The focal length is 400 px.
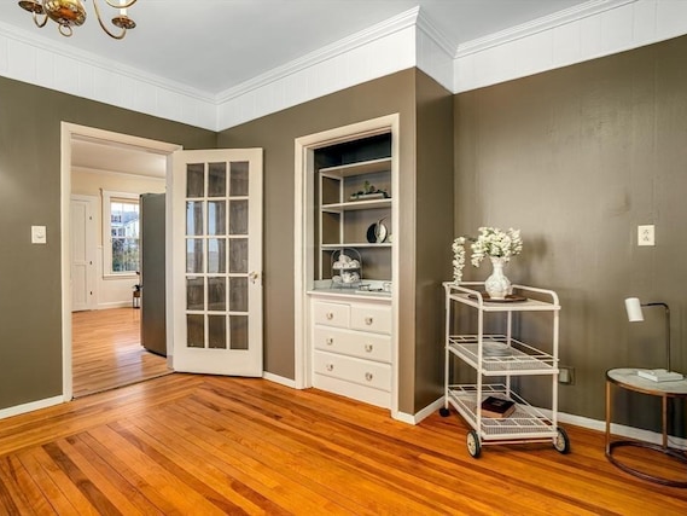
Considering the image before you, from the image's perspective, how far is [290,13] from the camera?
2.70m

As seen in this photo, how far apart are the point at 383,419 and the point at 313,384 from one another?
0.83 m

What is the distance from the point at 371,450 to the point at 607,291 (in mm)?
1800

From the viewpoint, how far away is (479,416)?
7.78 ft

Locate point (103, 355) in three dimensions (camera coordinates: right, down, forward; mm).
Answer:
(-2699, 1097, 4475)

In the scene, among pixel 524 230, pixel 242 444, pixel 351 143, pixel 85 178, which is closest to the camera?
pixel 242 444

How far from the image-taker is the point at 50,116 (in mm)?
3005

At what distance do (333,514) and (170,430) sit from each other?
135 cm

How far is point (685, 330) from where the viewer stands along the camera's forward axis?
237 cm

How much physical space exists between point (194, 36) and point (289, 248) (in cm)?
177

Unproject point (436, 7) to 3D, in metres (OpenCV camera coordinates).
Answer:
(0.60, -1.62, 2.61)

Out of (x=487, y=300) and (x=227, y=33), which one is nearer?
(x=487, y=300)

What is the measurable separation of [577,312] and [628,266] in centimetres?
41

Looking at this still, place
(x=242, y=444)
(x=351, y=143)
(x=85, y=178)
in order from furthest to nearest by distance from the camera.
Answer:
1. (x=85, y=178)
2. (x=351, y=143)
3. (x=242, y=444)

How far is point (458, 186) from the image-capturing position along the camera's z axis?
3.18 m

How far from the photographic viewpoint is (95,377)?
12.1 ft

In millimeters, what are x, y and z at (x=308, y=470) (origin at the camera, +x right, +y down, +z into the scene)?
(-190, 1151, 2172)

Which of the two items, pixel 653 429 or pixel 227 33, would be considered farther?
pixel 227 33

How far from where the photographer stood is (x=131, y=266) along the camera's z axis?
8.38m

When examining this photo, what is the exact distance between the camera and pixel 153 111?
364 cm

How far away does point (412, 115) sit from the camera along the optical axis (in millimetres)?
2753

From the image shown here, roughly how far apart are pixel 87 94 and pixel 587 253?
3921 millimetres

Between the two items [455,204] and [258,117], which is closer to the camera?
[455,204]
